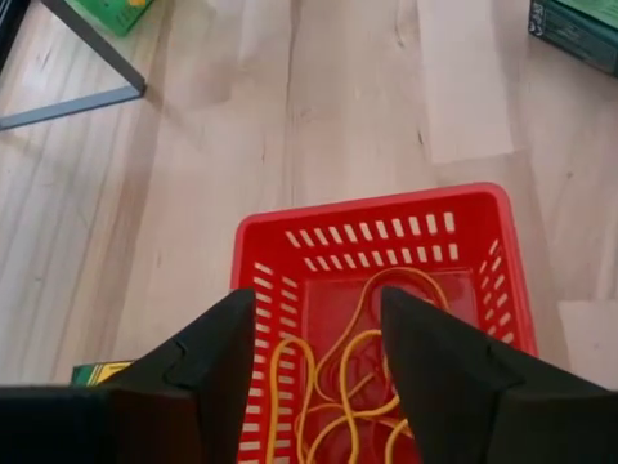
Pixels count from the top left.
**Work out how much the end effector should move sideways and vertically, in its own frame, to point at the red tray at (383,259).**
Right: 3.8 cm, then down: 2.5 cm

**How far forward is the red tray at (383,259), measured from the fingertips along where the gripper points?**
9.1 cm

